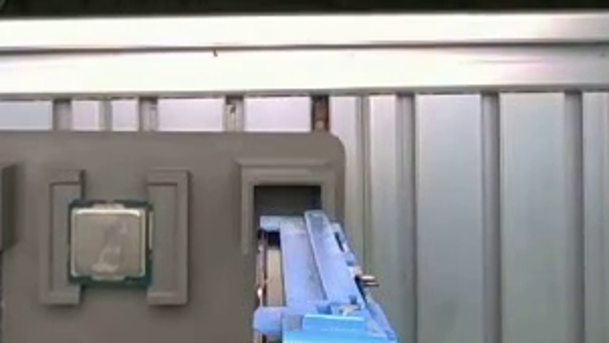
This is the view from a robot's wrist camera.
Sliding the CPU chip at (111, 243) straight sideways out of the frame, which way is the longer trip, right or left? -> right
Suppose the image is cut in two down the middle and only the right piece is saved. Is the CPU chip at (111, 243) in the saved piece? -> no
